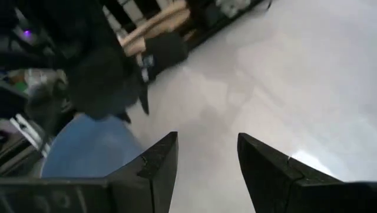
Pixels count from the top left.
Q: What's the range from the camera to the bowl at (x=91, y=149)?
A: 0.319 m
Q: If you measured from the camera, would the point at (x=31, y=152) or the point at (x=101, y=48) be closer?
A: the point at (x=101, y=48)
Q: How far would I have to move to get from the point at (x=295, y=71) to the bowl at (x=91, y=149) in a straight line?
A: 0.350 m
